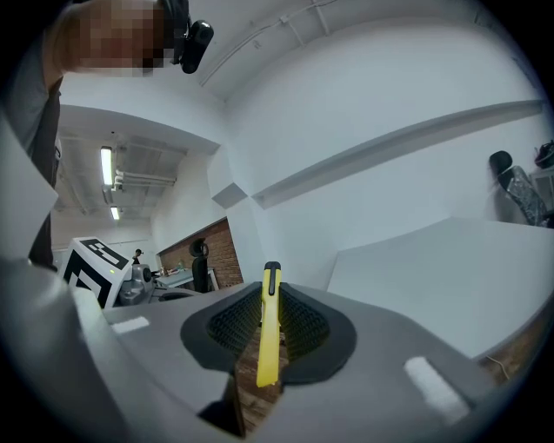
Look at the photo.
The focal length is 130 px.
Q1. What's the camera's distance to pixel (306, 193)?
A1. The estimated depth of pixel (306, 193) from the camera is 44.7 in.

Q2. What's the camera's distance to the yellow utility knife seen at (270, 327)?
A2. The estimated depth of the yellow utility knife seen at (270, 327) from the camera is 3.5 in.

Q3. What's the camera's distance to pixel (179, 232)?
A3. The estimated depth of pixel (179, 232) from the camera is 94.2 in.

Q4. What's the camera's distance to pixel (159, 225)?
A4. The estimated depth of pixel (159, 225) from the camera is 131.6 in.

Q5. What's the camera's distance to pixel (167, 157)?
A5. The estimated depth of pixel (167, 157) from the camera is 81.0 in.

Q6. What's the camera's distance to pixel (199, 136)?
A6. The estimated depth of pixel (199, 136) from the camera is 41.1 in.

